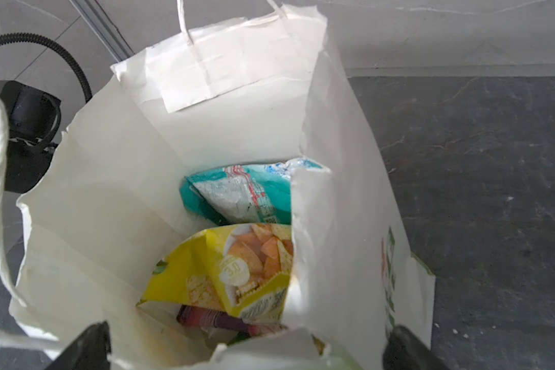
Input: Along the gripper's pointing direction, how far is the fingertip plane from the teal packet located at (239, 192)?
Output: 19.4 cm.
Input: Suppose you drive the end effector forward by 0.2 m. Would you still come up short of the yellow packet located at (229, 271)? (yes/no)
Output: No.
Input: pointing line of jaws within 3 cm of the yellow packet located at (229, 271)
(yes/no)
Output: No.
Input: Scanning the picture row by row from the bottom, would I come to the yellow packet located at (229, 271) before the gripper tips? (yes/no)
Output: No.
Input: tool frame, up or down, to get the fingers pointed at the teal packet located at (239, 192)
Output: Down.
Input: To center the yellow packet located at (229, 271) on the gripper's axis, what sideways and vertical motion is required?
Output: Left 0.9 cm, down 7.1 cm.
